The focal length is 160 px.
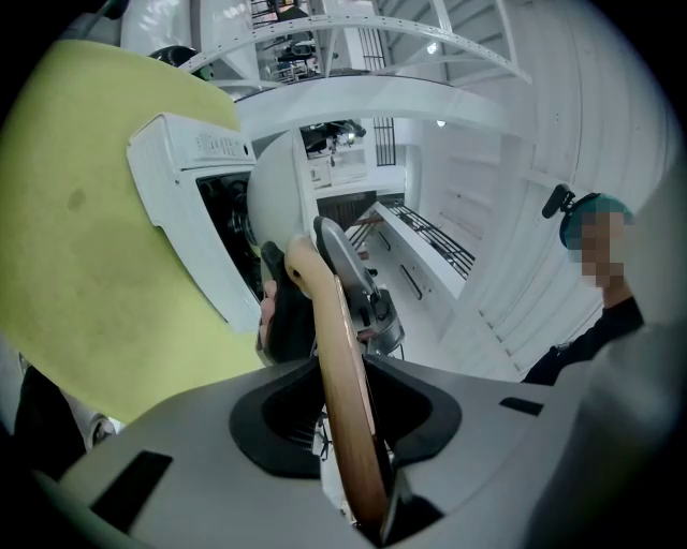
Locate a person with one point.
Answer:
[605,288]

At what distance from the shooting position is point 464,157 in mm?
3495

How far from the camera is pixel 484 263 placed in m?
1.560

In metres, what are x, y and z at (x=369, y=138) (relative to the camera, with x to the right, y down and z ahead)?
(0.975, -4.545, 4.376)

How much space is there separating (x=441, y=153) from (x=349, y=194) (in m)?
4.480

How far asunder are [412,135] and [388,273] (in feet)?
16.923

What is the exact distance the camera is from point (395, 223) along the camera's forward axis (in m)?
4.245

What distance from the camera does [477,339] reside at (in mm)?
1976

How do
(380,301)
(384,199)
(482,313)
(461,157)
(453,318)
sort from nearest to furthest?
(380,301) < (482,313) < (453,318) < (461,157) < (384,199)

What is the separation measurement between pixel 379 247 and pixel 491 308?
142.68 inches

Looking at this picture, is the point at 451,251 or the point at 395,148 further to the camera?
the point at 395,148

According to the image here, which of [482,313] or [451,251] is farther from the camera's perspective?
[451,251]

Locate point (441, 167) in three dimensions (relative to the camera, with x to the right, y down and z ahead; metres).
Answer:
(3.474, -3.734, 4.433)

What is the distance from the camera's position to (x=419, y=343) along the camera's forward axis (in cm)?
295.7

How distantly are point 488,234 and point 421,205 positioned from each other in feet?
17.641

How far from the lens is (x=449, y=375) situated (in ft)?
0.205

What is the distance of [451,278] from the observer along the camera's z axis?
2.490 m

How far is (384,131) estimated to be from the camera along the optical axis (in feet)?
14.156
